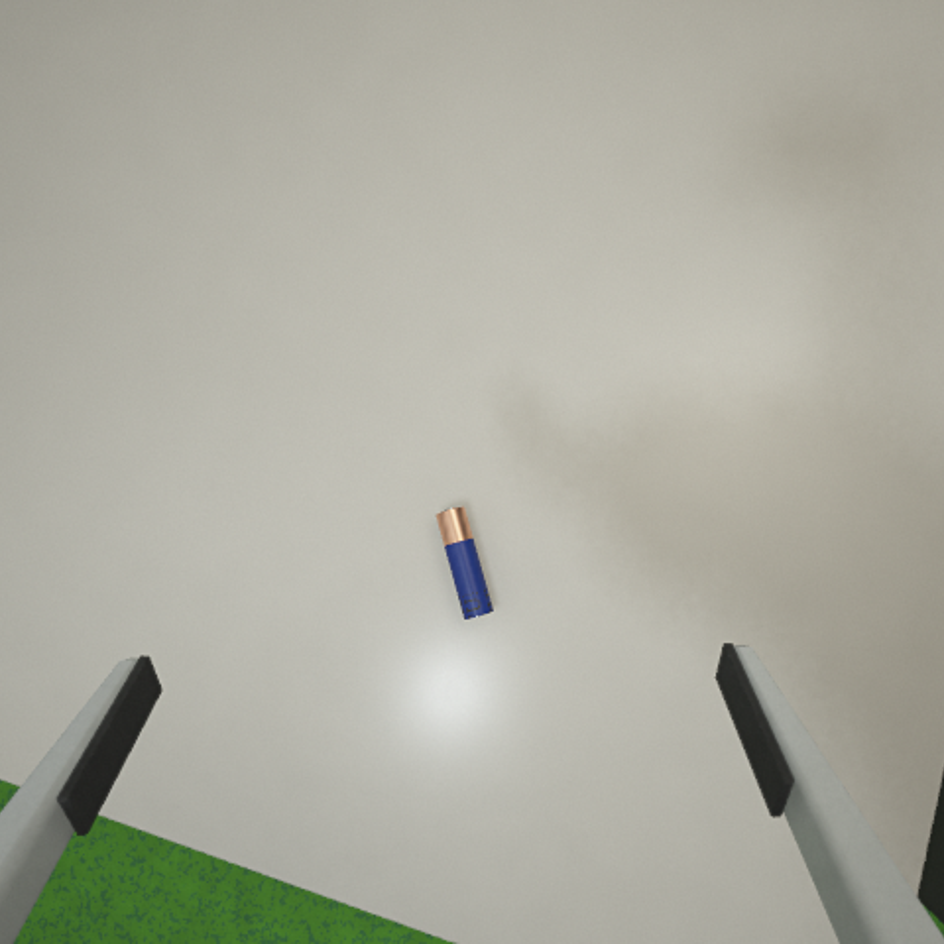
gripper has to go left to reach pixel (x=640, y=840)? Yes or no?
no
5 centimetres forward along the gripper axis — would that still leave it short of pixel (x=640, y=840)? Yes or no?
yes
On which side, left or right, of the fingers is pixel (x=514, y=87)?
right
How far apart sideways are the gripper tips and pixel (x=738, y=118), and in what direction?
right: 17.6 centimetres
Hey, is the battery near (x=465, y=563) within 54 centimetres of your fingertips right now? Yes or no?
yes
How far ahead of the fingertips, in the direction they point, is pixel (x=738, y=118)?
about 38.5 centimetres
